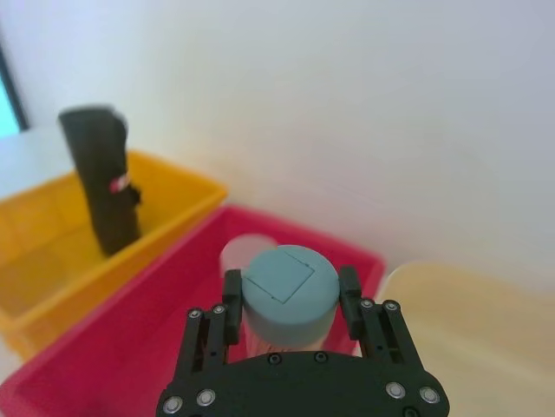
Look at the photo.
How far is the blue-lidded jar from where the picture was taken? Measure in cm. 16 centimetres
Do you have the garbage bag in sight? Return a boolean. false
